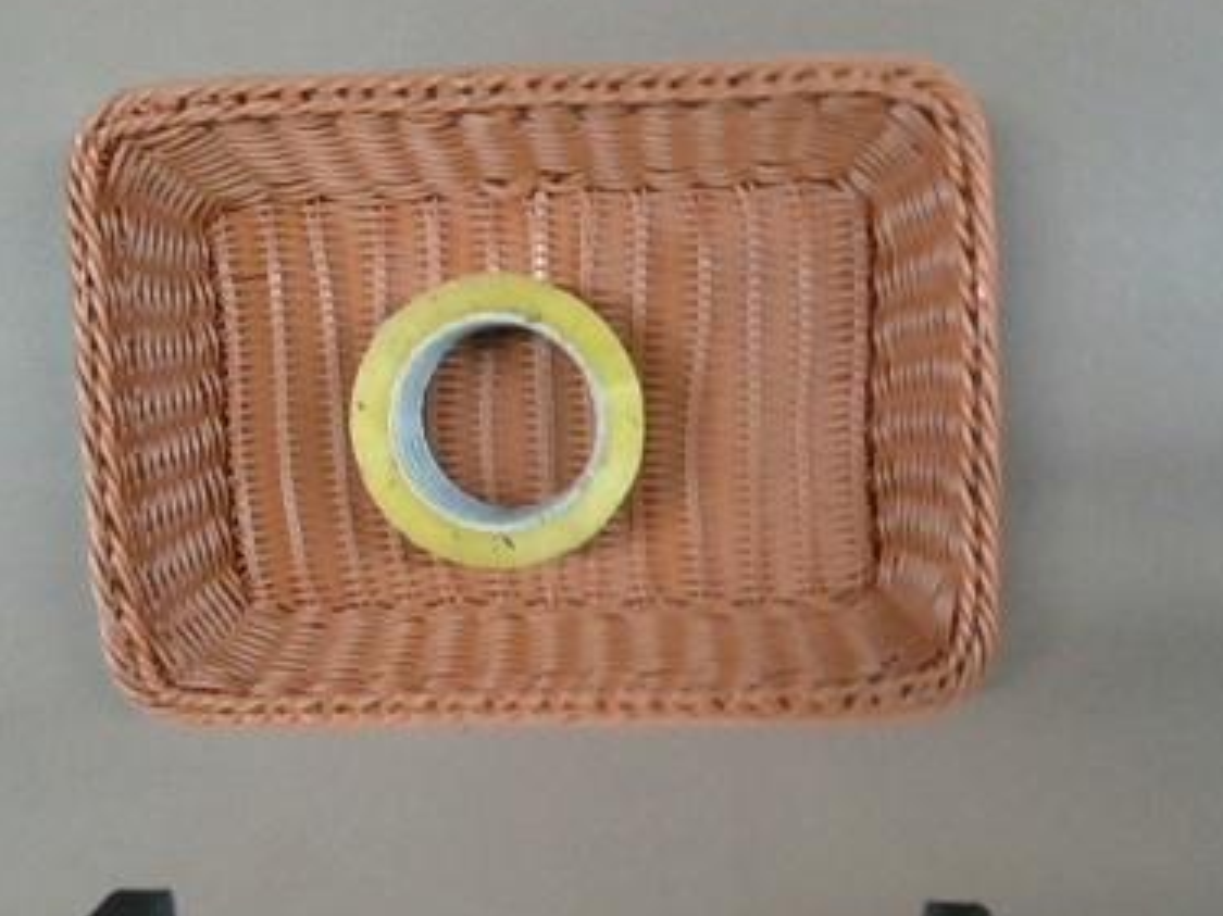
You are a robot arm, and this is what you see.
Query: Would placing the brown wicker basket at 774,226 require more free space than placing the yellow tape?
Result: Yes.
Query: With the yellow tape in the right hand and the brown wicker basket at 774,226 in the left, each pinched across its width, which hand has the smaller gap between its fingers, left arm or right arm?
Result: Right arm.
